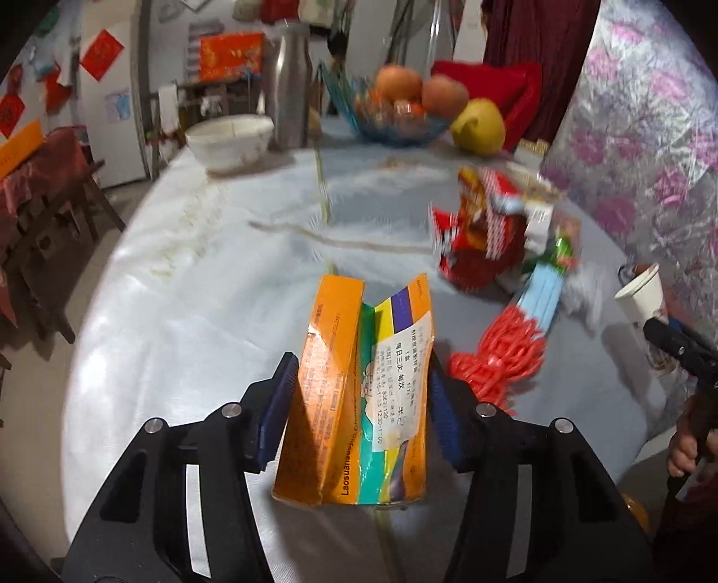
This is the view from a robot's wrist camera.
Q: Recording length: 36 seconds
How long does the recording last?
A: 36 seconds
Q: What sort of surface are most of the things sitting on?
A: A table with a pale, shiny cover
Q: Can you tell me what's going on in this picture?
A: A black two-jawed gripper is at an orange carton on a covered table, with snack packets, a bowl of fruit, a metal bottle and a white bowl further back.
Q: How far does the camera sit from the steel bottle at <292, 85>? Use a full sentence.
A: The distance between the lens and the steel bottle at <292, 85> is 12.3 inches.
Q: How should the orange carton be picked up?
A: Gently by its sides, without crushing it
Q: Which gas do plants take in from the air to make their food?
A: Carbon dioxide
